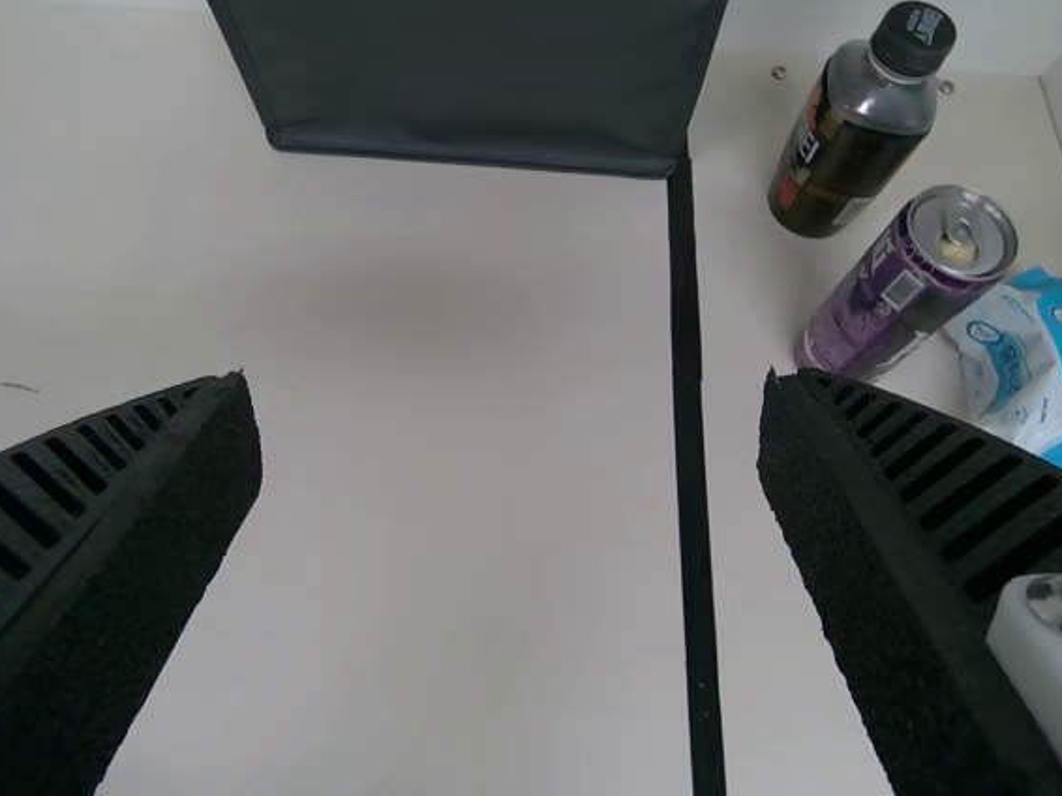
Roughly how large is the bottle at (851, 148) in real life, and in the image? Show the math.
Real size ≈ 16.2 cm
Edges: (809, 234), (924, 3)
Size in pixels = √((924 - 809)² + (234 - 3)²) = 258 px
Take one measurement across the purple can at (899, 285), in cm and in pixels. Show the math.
Real size ≈ 5.2 cm
Edges: (866, 252), (939, 325)
Size in pixels = √((939 - 866)² + (325 - 252)²) = 103 px
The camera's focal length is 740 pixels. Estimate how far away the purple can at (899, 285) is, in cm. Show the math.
Distance from the camera = focal length × real size / size in pixels = 740 × 5.2 / 103 = 37.4 cm
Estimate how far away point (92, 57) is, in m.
0.550
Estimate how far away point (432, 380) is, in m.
0.462
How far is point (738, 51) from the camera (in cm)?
60.3
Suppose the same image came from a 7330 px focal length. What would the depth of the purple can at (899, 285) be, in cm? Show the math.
Distance from the camera = focal length × real size / size in pixels = 7330 × 5.2 / 103 = 370.1 cm
